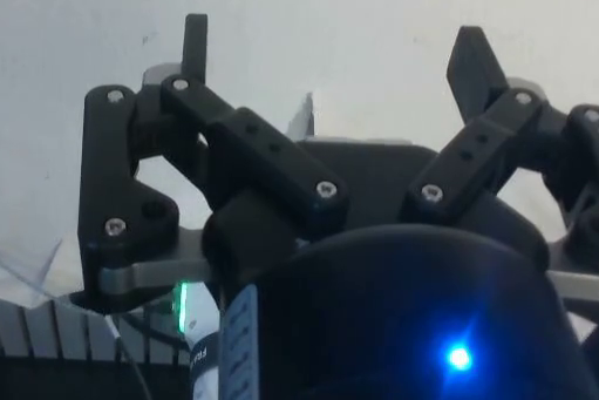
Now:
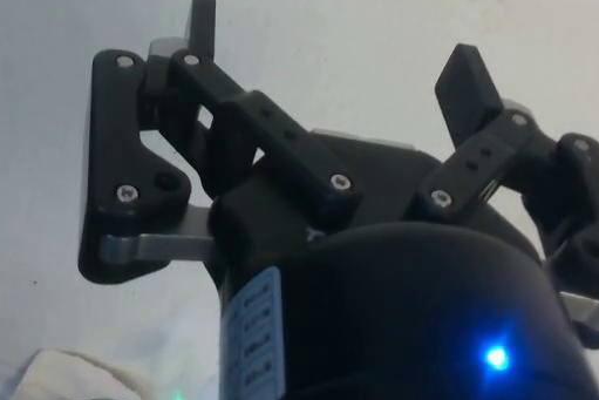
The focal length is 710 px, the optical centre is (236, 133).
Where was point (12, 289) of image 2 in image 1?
[27, 184]
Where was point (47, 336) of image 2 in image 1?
[65, 227]
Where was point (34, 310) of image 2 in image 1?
[50, 203]
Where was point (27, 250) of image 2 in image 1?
[33, 146]
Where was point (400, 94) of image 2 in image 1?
out of view
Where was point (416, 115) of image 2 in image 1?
out of view
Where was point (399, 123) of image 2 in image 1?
out of view
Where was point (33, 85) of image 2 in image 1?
out of view
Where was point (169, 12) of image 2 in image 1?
out of view
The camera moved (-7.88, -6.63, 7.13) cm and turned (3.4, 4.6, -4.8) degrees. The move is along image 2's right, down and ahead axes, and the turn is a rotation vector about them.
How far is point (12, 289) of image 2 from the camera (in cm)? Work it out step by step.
Same point in image 1: (27, 184)
Lens distortion: small
Corrected for the turn = (27, 184) rotated by (-3.4, -4.6, 4.8) degrees = (-43, 208)
Shift in y = 208 - 289 = -81 px
Pixels from centre = 208 - 133 = 75 px
Depth = (focal length × move down - pixels from centre × move ahead) / shift = (710 × (-6.63) - 75 × 7.13) / (-81) = (-4707.3 - 534.75) / (-81) = -5242.05 / (-81) = 64.7 cm
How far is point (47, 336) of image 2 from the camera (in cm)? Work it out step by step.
Same point in image 1: (65, 227)
Lens distortion: small
Corrected for the turn = (65, 227) rotated by (-3.4, -4.6, 4.8) degrees = (-8, 255)
Shift in y = 255 - 336 = -81 px
Pixels from centre = 255 - 133 = 122 px
Depth = (focal length × move down - pixels from centre × move ahead) / shift = (710 × (-6.63) - 122 × 7.13) / (-81) = (-4707.3 - 869.86) / (-81) = -5577.16 / (-81) = 68.9 cm
